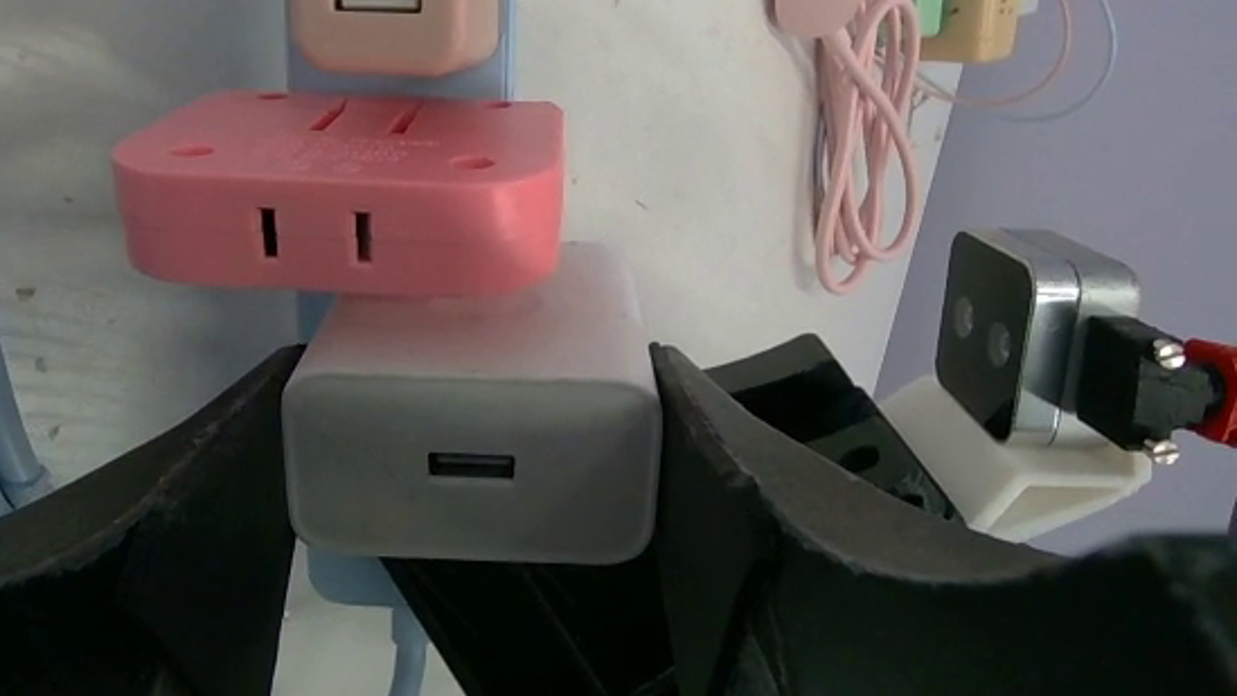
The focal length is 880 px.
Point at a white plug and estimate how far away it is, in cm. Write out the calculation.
Location: (467, 399)
Endpoints: (285, 403), (659, 403)
Apparent size = 659 - 285 = 374 px
Real size ≈ 5.1 cm
Depth = focal length × real size / apparent size = 880 × 5.1 / 374 = 12.0 cm
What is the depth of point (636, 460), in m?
0.120
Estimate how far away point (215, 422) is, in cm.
11.0
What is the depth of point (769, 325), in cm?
47.3
